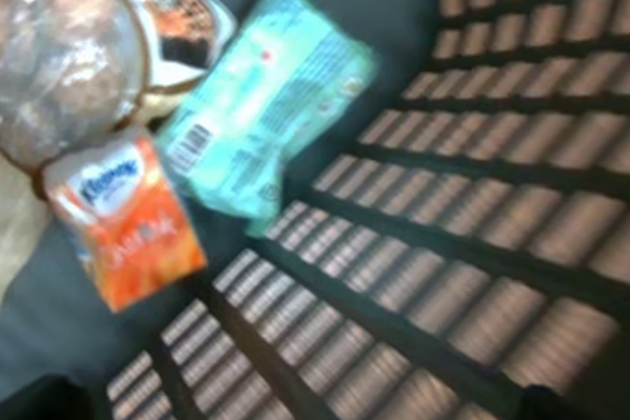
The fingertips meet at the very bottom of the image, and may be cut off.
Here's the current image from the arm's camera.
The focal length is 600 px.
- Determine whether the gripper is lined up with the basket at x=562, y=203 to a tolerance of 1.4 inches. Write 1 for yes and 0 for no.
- 0
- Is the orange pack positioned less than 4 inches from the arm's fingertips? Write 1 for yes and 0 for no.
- 0
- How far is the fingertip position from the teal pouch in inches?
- Roughly 9.0 inches.
